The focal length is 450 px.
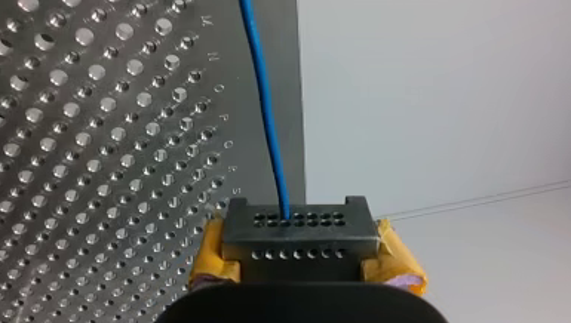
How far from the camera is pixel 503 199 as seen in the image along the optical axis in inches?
53.58

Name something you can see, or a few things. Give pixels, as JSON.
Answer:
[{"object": "cable", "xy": [269, 131]}]

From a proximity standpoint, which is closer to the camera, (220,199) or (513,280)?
(220,199)

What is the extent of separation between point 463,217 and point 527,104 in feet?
1.18

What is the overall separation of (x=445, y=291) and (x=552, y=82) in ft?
1.97

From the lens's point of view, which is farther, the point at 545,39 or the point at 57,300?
the point at 545,39

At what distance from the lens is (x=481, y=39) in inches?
40.16

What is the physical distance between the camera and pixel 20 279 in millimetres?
320

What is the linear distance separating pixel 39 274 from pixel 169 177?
0.12m

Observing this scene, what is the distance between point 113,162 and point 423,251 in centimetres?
108.5

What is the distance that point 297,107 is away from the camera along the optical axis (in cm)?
28.1

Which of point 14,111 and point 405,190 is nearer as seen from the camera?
point 14,111

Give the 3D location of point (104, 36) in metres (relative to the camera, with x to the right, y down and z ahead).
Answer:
(-0.093, -0.065, 0.235)

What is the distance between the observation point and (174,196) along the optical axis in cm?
30.4

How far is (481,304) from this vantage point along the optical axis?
3.506 feet

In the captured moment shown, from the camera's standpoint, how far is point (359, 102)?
1047 millimetres

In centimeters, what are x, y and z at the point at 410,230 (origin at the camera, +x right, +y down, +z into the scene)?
(36.0, 19.9, 128.1)

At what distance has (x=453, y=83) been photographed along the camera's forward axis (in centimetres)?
107.7
